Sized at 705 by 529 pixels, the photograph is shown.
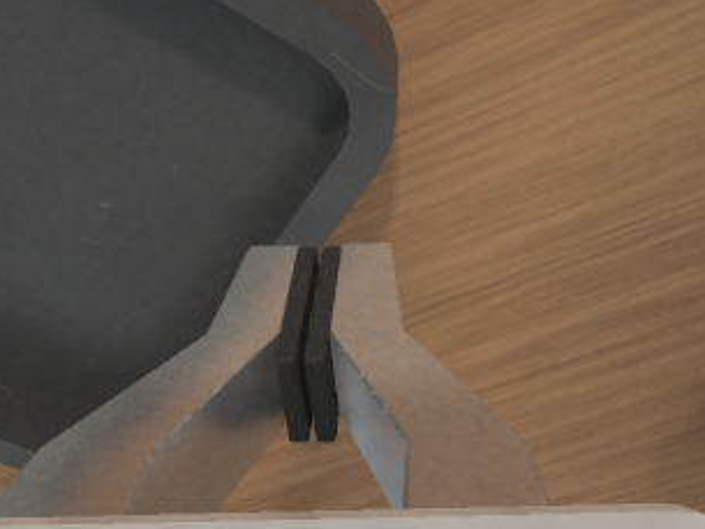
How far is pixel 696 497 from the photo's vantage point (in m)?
0.211

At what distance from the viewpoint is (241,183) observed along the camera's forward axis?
0.158m

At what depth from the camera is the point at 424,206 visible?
0.163 metres

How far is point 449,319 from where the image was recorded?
180 millimetres

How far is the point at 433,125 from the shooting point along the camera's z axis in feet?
0.497

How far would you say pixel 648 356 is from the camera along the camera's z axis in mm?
183

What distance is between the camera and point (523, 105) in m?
0.148

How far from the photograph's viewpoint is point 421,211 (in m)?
0.163

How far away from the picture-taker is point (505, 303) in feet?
0.578
